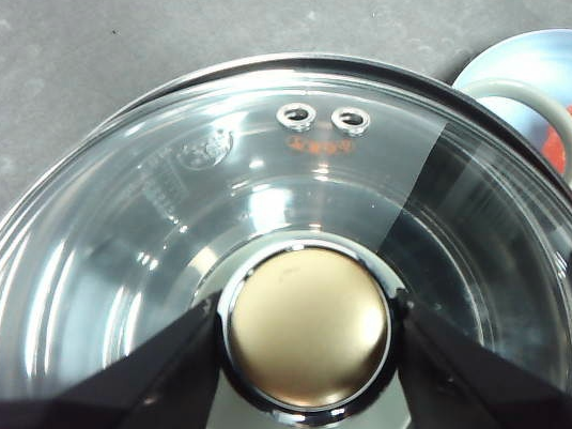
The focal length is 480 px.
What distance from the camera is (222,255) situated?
0.541 ft

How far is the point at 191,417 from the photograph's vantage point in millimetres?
100

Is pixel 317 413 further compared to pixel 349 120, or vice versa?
pixel 349 120

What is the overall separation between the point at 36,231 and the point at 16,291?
0.72 inches

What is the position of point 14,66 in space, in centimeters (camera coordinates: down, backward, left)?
(-11.3, -38.2, 20.7)

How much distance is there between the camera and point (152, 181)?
0.534ft

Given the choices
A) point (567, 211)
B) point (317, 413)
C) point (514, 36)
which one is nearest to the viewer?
point (317, 413)

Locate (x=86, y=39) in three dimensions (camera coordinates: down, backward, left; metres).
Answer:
(-0.137, -0.386, 0.155)

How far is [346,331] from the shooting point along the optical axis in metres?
0.107

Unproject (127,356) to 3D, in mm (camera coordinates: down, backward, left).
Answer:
(28, -97, 31)

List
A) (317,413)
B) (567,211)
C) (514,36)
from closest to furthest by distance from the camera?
(317,413) < (567,211) < (514,36)

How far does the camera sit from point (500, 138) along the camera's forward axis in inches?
6.27

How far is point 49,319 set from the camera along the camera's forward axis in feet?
0.495

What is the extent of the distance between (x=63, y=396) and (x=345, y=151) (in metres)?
0.114

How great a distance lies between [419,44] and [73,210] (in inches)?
12.06

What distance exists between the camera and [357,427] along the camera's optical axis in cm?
11.6

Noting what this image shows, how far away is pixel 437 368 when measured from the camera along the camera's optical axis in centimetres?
9.2

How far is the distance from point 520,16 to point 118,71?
12.48 inches

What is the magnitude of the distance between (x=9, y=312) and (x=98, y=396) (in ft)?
0.268

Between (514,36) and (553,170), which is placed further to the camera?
(514,36)

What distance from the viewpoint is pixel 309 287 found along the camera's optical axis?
11.0cm

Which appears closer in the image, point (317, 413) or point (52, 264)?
point (317, 413)

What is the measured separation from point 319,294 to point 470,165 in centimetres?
8.1
